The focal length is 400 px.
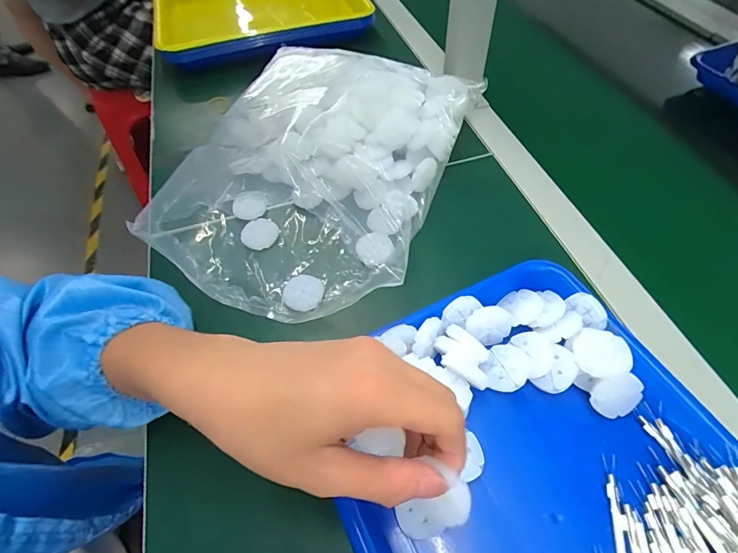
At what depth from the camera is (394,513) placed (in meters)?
0.256

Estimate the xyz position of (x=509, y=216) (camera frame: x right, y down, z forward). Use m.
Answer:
(0.169, -0.072, 0.485)

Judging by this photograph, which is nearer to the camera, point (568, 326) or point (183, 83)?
point (568, 326)

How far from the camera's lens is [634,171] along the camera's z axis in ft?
2.168

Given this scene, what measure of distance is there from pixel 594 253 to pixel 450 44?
39.9 cm

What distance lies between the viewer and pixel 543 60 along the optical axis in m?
0.537

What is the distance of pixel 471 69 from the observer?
51.3cm

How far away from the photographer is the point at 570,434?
28.4cm

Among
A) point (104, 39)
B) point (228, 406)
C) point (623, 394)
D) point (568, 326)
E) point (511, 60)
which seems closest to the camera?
point (228, 406)

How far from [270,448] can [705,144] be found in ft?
2.466

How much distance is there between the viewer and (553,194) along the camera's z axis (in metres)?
0.648

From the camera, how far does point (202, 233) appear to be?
430mm

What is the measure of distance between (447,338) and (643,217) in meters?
0.593

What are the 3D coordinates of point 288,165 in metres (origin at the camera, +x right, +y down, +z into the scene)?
(-0.089, -0.123, 0.448)

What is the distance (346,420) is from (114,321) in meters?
0.189

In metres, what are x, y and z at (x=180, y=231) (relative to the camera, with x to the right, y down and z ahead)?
(-0.202, -0.048, 0.434)

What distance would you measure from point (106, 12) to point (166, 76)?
2.107ft

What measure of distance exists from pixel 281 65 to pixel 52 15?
92.4cm

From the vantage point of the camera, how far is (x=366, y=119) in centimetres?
45.0

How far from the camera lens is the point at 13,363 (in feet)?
0.913

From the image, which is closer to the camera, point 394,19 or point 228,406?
point 228,406

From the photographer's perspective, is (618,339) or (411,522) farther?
(618,339)

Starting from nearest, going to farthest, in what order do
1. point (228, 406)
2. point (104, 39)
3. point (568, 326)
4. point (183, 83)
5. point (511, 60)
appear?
point (228, 406), point (568, 326), point (511, 60), point (183, 83), point (104, 39)
